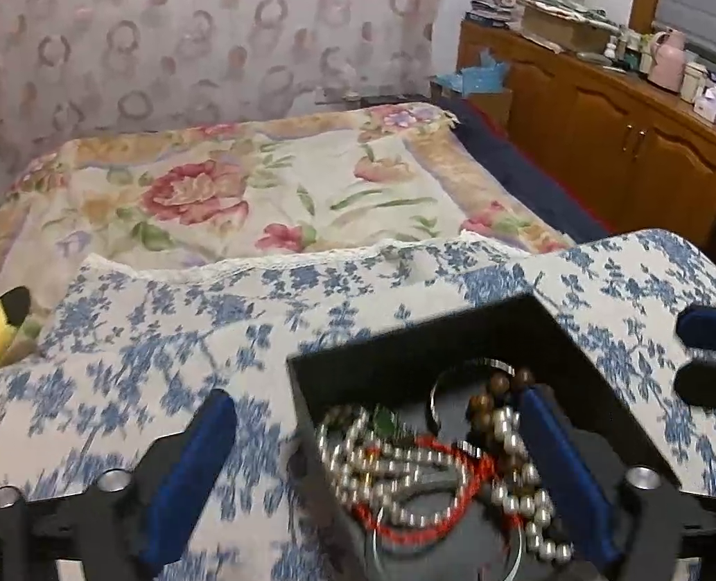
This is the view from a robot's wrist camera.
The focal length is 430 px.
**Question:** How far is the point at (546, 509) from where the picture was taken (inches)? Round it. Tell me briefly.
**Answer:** The z-distance from the camera to the point at (546, 509) is 6 in.

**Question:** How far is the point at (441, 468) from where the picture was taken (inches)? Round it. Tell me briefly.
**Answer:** The z-distance from the camera to the point at (441, 468) is 7 in.

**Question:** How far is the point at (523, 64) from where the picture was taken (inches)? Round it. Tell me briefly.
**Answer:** The z-distance from the camera to the point at (523, 64) is 61 in.

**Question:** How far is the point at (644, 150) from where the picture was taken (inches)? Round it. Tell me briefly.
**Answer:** The z-distance from the camera to the point at (644, 150) is 44 in.

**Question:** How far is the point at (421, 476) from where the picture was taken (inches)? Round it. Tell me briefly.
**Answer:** The z-distance from the camera to the point at (421, 476) is 7 in.

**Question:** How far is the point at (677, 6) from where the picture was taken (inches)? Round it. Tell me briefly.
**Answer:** The z-distance from the camera to the point at (677, 6) is 43 in.

